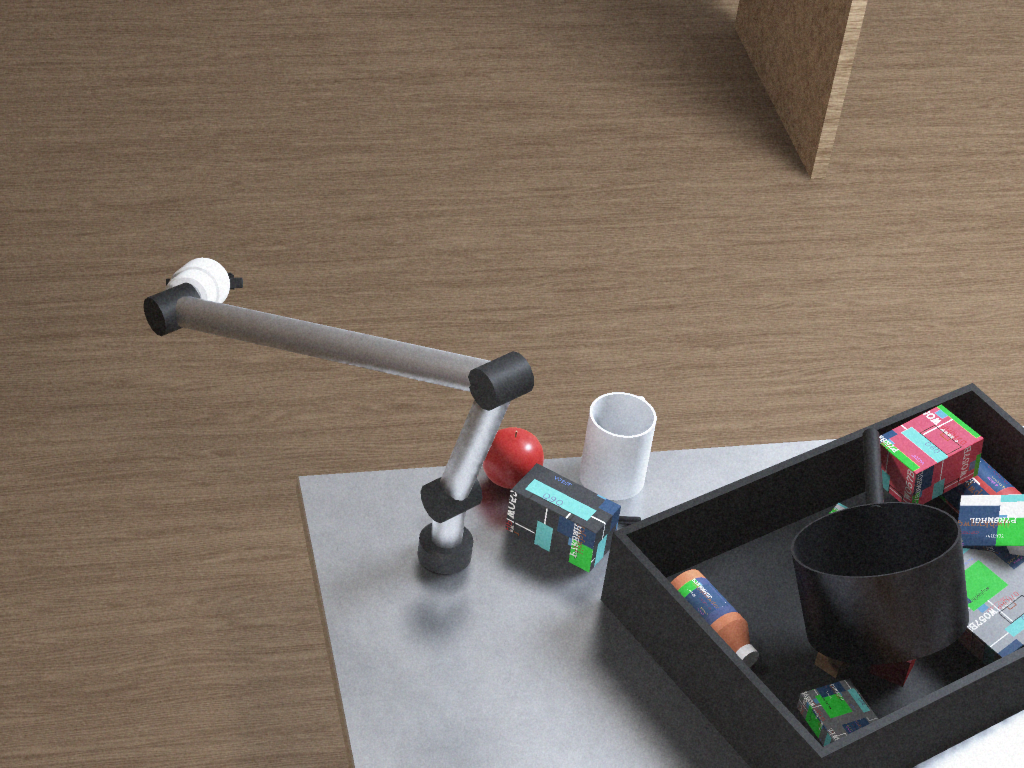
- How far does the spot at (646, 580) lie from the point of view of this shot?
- about 2.70 metres
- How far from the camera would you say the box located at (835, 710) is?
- about 2.67 metres
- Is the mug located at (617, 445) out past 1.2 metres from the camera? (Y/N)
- Y
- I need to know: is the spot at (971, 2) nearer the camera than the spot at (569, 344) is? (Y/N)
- N
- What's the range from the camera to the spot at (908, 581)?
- about 2.56 metres
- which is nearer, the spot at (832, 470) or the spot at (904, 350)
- the spot at (832, 470)
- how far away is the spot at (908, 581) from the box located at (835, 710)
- about 0.21 metres
